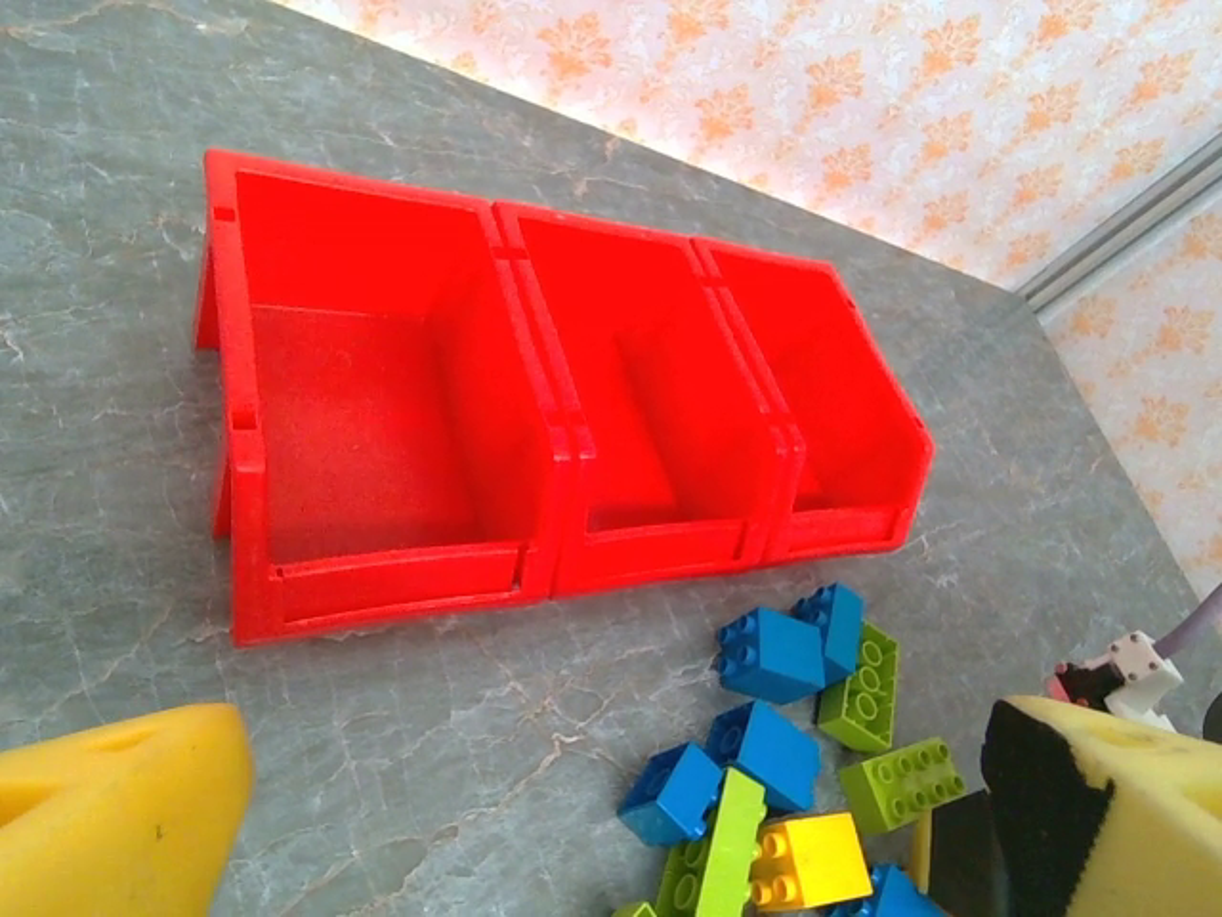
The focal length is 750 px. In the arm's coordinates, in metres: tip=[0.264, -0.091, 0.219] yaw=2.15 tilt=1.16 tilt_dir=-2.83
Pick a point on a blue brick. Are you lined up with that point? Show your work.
Blue brick: pixel (676, 788)
Spot straight below the gripper: (287, 903)
Error right in the picture ~ 0.130 m
Error up in the picture ~ 0.044 m
Picture right, in the arm's axes = (cos(yaw), sin(yaw)) = (cos(2.15), sin(2.15)) = (-0.547, 0.837)
Picture up, in the arm's axes = (-sin(yaw), cos(yaw)) = (-0.837, -0.547)
Move = error right * picture right + error up * picture up = 0.130 * (-0.547, 0.837) + 0.044 * (-0.837, -0.547) = (-0.108, 0.085) m
Target = tip + move = (0.264, -0.091) + (-0.108, 0.085) = (0.156, -0.006) m
Distance to move = sqrt((-0.108)**2 + 0.085**2) = 0.137 m
Lined up (within 0.02 m)? 0.137 >= 0.02, so no
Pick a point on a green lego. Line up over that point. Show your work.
Green lego: pixel (860, 705)
Spot straight below the gripper: (287, 903)
Error right in the picture ~ 0.257 m
Error up in the picture ~ 0.100 m
Picture right, in the arm's axes = (cos(yaw), sin(yaw)) = (cos(2.15), sin(2.15)) = (-0.547, 0.837)
Picture up, in the arm's axes = (-sin(yaw), cos(yaw)) = (-0.837, -0.547)
Move = error right * picture right + error up * picture up = 0.257 * (-0.547, 0.837) + 0.100 * (-0.837, -0.547) = (-0.224, 0.160) m
Target = tip + move = (0.264, -0.091) + (-0.224, 0.160) = (0.040, 0.069) m
Distance to move = sqrt((-0.224)**2 + 0.160**2) = 0.275 m
Lined up already (within 0.02 m)? 0.275 >= 0.02, so no
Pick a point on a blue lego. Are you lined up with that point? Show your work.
Blue lego: pixel (753, 740)
Spot straight below the gripper: (287, 903)
Error right in the picture ~ 0.171 m
Error up in the picture ~ 0.068 m
Picture right, in the arm's axes = (cos(yaw), sin(yaw)) = (cos(2.15), sin(2.15)) = (-0.547, 0.837)
Picture up, in the arm's axes = (-sin(yaw), cos(yaw)) = (-0.837, -0.547)
Move = error right * picture right + error up * picture up = 0.171 * (-0.547, 0.837) + 0.068 * (-0.837, -0.547) = (-0.150, 0.106) m
Target = tip + move = (0.264, -0.091) + (-0.150, 0.106) = (0.114, 0.015) m
Distance to move = sqrt((-0.150)**2 + 0.106**2) = 0.184 m
Lined up (within 0.02 m)? 0.184 >= 0.02, so no
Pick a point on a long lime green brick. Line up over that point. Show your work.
Long lime green brick: pixel (909, 782)
Spot straight below the gripper: (287, 903)
Error right in the picture ~ 0.276 m
Error up in the picture ~ 0.063 m
Picture right, in the arm's axes = (cos(yaw), sin(yaw)) = (cos(2.15), sin(2.15)) = (-0.547, 0.837)
Picture up, in the arm's axes = (-sin(yaw), cos(yaw)) = (-0.837, -0.547)
Move = error right * picture right + error up * picture up = 0.276 * (-0.547, 0.837) + 0.063 * (-0.837, -0.547) = (-0.204, 0.197) m
Target = tip + move = (0.264, -0.091) + (-0.204, 0.197) = (0.060, 0.106) m
Distance to move = sqrt((-0.204)**2 + 0.197**2) = 0.284 m
Lined up already (within 0.02 m)? 0.284 >= 0.02, so no
